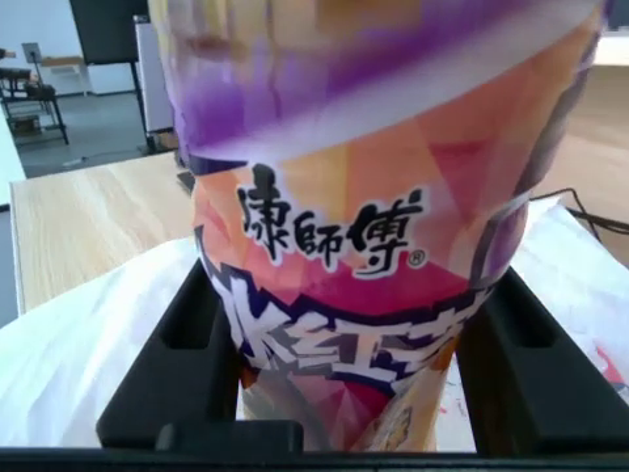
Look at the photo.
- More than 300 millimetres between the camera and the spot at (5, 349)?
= No
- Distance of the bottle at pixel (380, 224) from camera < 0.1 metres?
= Yes
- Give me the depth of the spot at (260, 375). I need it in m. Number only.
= 0.086
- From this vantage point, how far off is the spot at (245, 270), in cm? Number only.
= 6.8
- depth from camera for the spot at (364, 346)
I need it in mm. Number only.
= 73
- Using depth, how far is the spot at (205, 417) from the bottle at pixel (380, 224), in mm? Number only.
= 42
